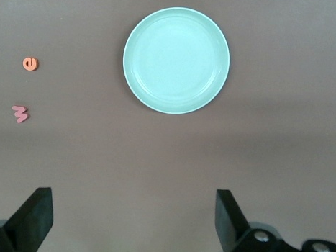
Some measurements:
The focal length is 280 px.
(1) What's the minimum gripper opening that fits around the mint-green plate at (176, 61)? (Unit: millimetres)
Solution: 199 millimetres
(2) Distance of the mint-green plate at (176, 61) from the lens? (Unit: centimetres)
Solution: 53.7 centimetres
